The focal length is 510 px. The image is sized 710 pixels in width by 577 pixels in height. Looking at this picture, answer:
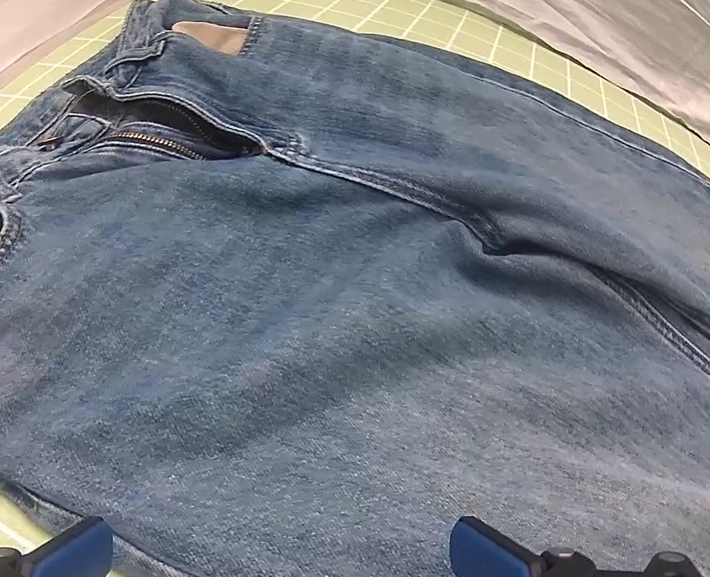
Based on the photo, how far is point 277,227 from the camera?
236 millimetres

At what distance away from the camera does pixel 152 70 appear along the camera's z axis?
28.9 cm

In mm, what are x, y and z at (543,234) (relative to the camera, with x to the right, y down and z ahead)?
(96, -31, 249)

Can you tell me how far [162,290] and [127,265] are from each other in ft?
0.065

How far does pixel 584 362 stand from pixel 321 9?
0.392 meters

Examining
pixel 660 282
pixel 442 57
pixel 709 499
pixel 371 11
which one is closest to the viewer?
pixel 709 499

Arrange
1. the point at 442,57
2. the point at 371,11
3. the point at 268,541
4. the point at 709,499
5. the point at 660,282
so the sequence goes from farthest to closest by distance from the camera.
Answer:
1. the point at 371,11
2. the point at 442,57
3. the point at 660,282
4. the point at 709,499
5. the point at 268,541

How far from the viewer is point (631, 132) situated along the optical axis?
0.403 meters

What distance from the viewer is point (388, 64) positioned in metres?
0.332

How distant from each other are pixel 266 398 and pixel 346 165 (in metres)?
0.130

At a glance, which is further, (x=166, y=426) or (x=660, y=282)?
(x=660, y=282)

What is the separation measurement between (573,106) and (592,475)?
31.9cm

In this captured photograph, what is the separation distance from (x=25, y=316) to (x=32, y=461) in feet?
0.200

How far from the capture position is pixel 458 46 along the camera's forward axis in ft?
1.408

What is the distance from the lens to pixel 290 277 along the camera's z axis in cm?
22.1

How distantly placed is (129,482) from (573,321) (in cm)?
21.4

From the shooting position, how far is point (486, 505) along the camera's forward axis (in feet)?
0.575

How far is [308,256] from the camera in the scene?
0.752 ft

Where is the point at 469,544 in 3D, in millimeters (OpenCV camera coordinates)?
(30, 61, 113)

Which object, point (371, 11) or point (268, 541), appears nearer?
point (268, 541)

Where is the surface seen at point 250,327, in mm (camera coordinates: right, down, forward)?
(-42, 15, 202)

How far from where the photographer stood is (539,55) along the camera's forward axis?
46.1 cm
